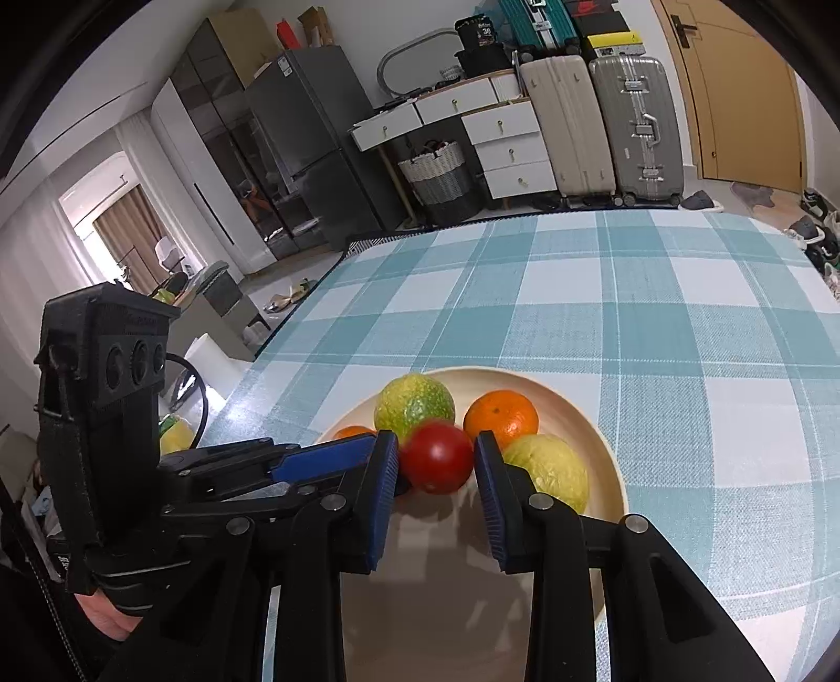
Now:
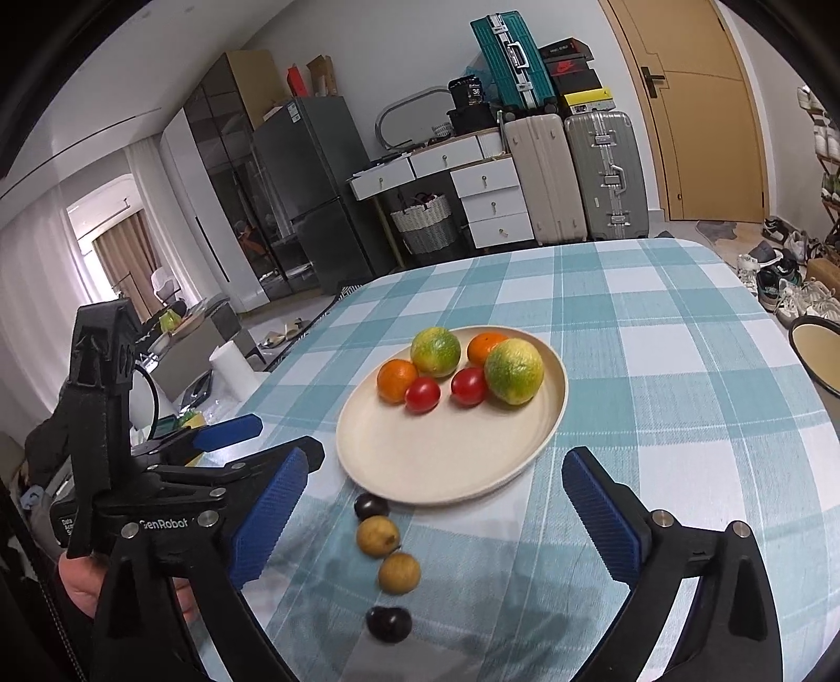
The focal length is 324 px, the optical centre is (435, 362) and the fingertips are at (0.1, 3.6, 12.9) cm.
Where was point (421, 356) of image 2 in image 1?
[389, 426]
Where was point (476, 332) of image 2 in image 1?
[482, 384]
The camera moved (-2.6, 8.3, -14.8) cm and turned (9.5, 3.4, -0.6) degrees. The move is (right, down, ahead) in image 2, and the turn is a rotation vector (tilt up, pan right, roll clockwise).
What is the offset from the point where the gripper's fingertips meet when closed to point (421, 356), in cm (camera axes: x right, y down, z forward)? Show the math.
Match in image 1: (389, 426)
Lens distortion: small
Corrected for the turn = (389, 426) rotated by (-9.5, -3.4, 0.6) degrees = (365, 485)
Parallax in y = 485 - 356 = 129 px
Pixels from centre = 485 - 362 = 123 px
Depth = (focal length * move down - pixels from centre * move ahead) / parallax = (324 * 8.3 - 123 * (-14.8)) / 129 = (2689.2 - (-1820.4)) / 129 = 4509.6 / 129 = 35.0 cm
Right of the camera = (x - centre x) * depth / focal length = (421 - 435) * 35.0 / 324 = -1.5 cm
Down from the camera = (y - centre y) * depth / focal length = (356 - 362) * 35.0 / 324 = -0.6 cm
From the fingertips = (right, down, depth) - fingertips = (-1.5, -0.6, 35.0) - (0.1, 3.6, 12.9) = (-1.6, -4.2, 22.1) cm
Between the fingers? no
